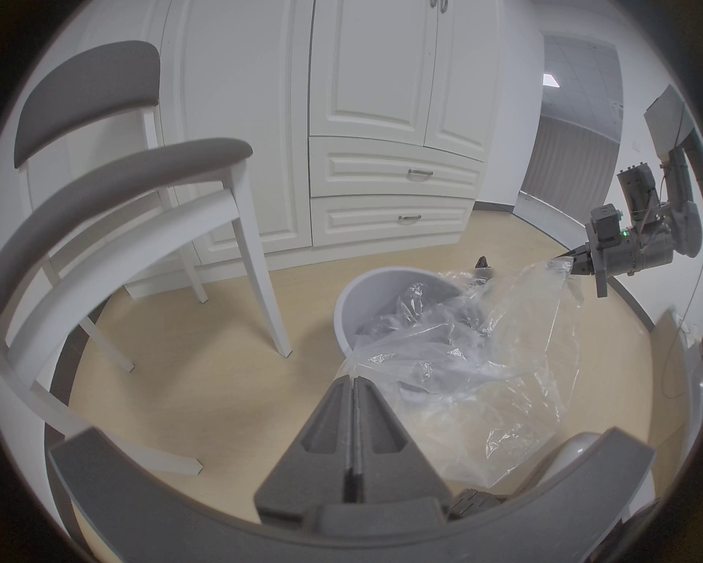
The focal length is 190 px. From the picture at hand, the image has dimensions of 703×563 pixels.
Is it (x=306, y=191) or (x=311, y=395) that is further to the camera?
(x=306, y=191)

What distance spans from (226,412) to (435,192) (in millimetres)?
959

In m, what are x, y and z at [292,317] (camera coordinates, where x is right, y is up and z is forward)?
(-0.168, -0.099, 0.528)

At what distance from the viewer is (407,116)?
0.475 m

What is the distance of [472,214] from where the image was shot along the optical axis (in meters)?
1.474

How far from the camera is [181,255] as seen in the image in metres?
0.422

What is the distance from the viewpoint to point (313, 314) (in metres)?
0.543

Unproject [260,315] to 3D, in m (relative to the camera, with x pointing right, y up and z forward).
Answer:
(-0.266, -0.096, 0.523)

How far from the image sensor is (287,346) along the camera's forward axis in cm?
41.5

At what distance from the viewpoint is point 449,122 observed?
515 millimetres

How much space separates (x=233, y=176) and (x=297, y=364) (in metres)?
0.395

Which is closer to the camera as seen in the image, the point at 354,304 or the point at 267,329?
the point at 354,304

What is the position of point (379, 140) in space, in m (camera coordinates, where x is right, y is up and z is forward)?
(0.089, 0.444, 0.506)

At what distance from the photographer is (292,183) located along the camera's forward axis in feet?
1.683

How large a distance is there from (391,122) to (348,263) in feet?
1.706

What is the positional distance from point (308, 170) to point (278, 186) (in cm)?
10.0

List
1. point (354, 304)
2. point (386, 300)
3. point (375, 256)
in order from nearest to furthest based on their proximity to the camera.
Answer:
point (354, 304)
point (386, 300)
point (375, 256)

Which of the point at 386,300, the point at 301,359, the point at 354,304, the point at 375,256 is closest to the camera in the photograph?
the point at 354,304

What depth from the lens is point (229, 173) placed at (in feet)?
0.578

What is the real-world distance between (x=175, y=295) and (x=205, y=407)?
467 millimetres

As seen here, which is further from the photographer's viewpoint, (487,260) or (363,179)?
(487,260)

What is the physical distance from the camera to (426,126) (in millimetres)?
510

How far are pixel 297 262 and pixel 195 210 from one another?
547 millimetres
